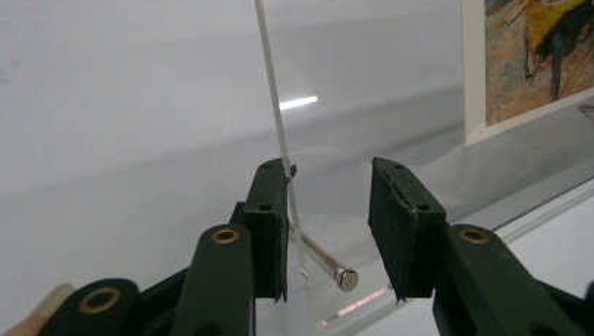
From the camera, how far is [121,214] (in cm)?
15.9

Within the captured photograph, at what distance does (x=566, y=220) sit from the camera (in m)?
0.201

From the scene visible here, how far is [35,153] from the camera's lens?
174mm

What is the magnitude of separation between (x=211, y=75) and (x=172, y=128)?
0.060 meters

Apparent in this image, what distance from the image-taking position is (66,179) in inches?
6.57

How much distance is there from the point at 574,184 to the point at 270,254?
0.835 ft

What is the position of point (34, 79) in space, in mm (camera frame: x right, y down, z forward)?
(-173, -58, 208)

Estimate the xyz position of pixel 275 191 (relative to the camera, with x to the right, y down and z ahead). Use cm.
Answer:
(-0.6, 0.6, 8.7)

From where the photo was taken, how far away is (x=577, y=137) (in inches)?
10.28

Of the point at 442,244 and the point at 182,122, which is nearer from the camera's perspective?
the point at 442,244

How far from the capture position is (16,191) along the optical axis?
0.158m

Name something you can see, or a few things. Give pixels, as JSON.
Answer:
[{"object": "steel pin", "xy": [324, 263]}]

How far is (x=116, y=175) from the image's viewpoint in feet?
0.568

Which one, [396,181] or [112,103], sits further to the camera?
[112,103]

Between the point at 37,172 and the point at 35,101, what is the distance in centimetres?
5.8

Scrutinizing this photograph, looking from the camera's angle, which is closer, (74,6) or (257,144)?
(257,144)

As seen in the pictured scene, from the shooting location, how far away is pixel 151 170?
178 mm

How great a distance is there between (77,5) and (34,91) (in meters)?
0.115
